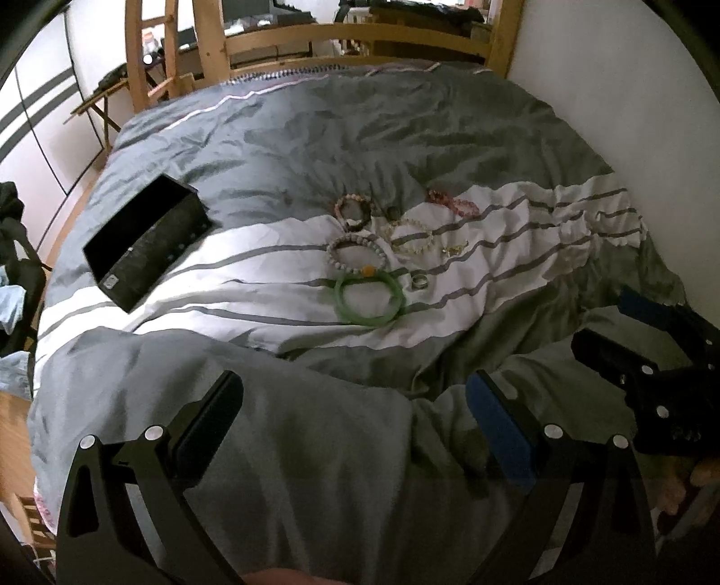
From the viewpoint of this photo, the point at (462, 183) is 393 mm away.
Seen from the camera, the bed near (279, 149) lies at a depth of 421 mm.
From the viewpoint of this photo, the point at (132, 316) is 246 mm away.
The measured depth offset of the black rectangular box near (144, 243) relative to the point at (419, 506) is 156 mm.
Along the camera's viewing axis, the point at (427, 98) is 529 mm out.
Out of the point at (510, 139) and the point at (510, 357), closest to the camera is the point at (510, 357).
